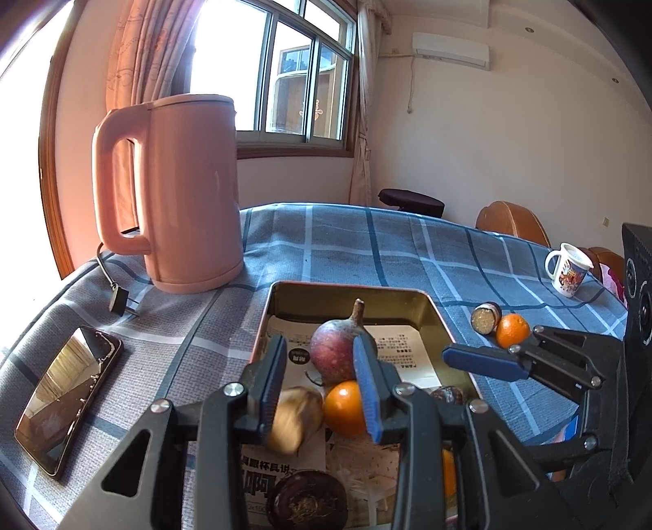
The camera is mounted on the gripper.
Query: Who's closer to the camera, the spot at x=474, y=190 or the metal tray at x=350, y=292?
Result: The metal tray at x=350, y=292.
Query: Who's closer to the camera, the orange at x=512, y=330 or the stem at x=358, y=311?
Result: The stem.
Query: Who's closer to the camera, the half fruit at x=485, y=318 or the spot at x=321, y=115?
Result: The half fruit at x=485, y=318.
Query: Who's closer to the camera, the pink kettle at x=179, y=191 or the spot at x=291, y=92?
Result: The pink kettle at x=179, y=191.
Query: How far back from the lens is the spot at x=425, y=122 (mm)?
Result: 1967 millimeters.
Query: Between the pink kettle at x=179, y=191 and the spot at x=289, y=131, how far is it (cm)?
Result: 161.0 centimeters.
